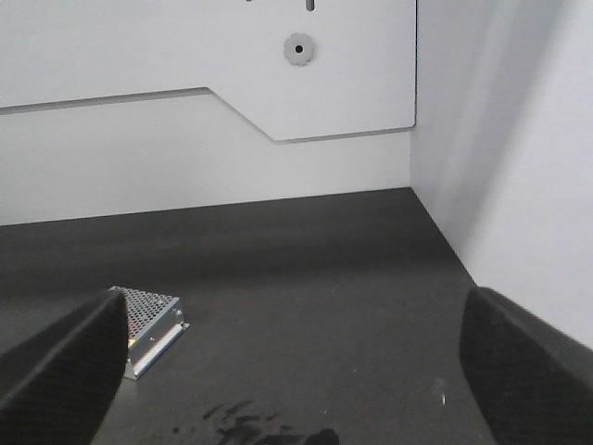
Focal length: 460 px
<question>Quick one: depth of the surface at (571,226)?</question>
<answer>15.0 inches</answer>
<question>distance camera the surface at (167,351)</question>
<answer>21.2 inches</answer>
<question>The surface at (293,105) or the surface at (155,332), which one's closer?</question>
<answer>The surface at (155,332)</answer>
<question>Which has the larger distance to the camera, the surface at (518,243) or the surface at (584,301)?</question>
<answer>The surface at (518,243)</answer>
<question>How far does the surface at (60,120) lie from the point of view of this shot?</question>
<answer>33.8 inches</answer>
<question>Distance from the surface at (60,120) to the surface at (518,243)?</question>
<answer>31.2 inches</answer>
<question>What's the straight distance from the surface at (155,332) over to the surface at (167,351)?</question>
<answer>1.1 inches</answer>
